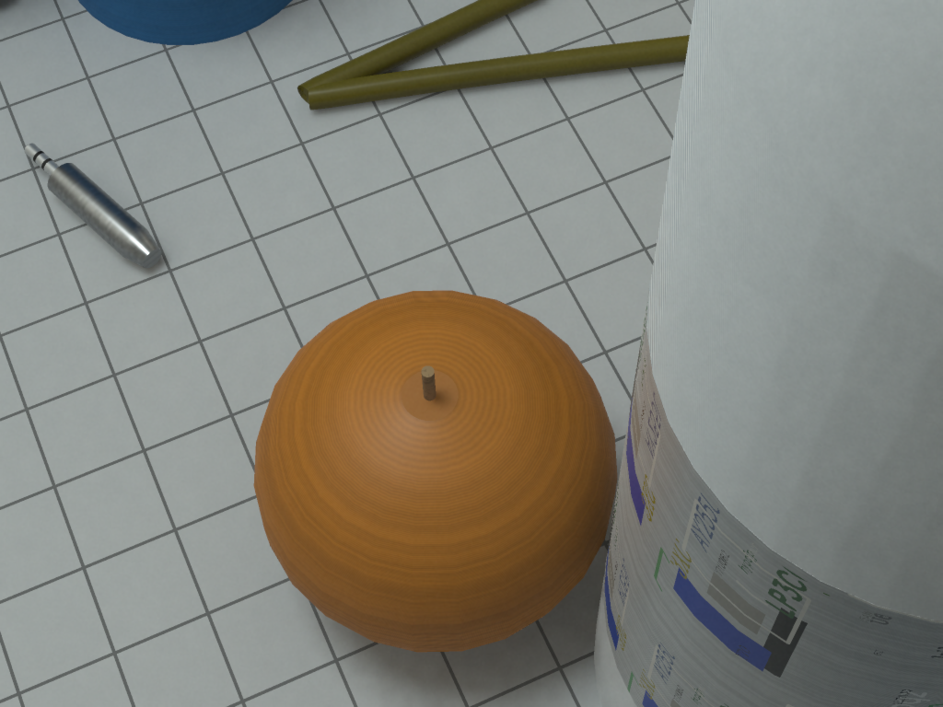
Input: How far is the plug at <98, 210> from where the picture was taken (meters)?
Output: 0.422 metres.
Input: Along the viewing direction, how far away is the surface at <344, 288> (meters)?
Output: 0.420 metres.
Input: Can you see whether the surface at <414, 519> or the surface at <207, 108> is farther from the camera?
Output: The surface at <207, 108>.
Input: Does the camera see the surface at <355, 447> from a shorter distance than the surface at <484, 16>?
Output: Yes.
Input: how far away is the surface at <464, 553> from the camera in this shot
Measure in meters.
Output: 0.321 metres.
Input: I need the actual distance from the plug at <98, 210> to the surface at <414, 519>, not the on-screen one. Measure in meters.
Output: 0.150 metres.
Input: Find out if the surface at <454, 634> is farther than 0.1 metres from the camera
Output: Yes.
